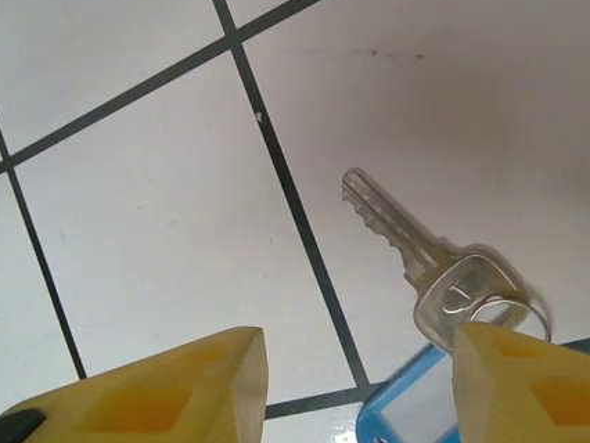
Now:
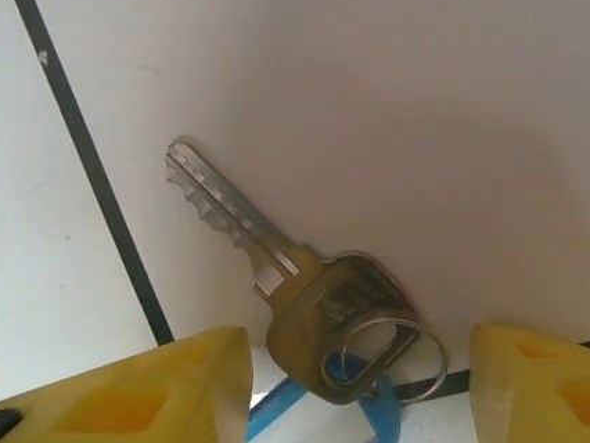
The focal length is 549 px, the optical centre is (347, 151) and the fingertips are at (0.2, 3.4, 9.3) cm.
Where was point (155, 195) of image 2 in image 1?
[334, 210]
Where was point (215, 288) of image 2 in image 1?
[375, 277]
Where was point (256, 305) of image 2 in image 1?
[406, 289]
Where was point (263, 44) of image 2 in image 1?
[410, 104]
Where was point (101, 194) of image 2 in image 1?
[295, 211]
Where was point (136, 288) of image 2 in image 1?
[318, 279]
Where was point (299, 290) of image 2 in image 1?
[437, 278]
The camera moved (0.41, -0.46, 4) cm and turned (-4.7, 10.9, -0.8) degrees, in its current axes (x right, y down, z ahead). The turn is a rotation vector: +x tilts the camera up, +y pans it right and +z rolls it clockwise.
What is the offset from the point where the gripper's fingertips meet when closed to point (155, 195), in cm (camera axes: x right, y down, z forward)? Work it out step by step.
Same point in image 1: (334, 210)
Lens distortion: small
With the camera's turn undone = (334, 210) rotated by (4.7, -10.9, 0.8) degrees = (228, 165)
Parallax in x = 228 - 155 = 73 px
Pixels from centre = 228 - 347 = -119 px
Depth = (focal length × move right - pixels from centre × move ahead) / parallax = (549 × 0.41 - (-119) × 4) / 73 = (225.09 - (-476)) / 73 = 701.09 / 73 = 9.6 cm
Right of the camera = (x - centre x) × depth / focal length = (155 - 347) × 9.6 / 549 = -3.4 cm
Down from the camera = (y - centre y) × depth / focal length = (195 - 151) × 9.6 / 549 = 0.8 cm
From the fingertips = (right, down, depth) - fingertips = (-3.4, 0.8, 9.6) - (0.2, 3.4, 9.3) = (-3.6, -2.6, 0.3) cm
Between the fingers? no
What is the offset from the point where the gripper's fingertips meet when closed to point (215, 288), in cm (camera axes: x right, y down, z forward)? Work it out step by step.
Same point in image 1: (375, 277)
Lens distortion: small
With the camera's turn undone = (375, 277) rotated by (4.7, -10.9, 0.8) degrees = (269, 231)
Parallax in y = 231 - 288 = -57 px
Pixels from centre = 231 - 151 = 80 px
Depth = (focal length × move down - pixels from centre × move ahead) / parallax = (549 × (-0.46) - 80 × 4) / (-57) = (-252.54 - 320) / (-57) = -572.54 / (-57) = 10.0 cm
Right of the camera = (x - centre x) × depth / focal length = (215 - 347) × 10.0 / 549 = -2.4 cm
Down from the camera = (y - centre y) × depth / focal length = (288 - 151) × 10.0 / 549 = 2.5 cm
From the fingertips = (right, down, depth) - fingertips = (-2.4, 2.5, 10.0) - (0.2, 3.4, 9.3) = (-2.6, -0.9, 0.7) cm
Between the fingers? maybe
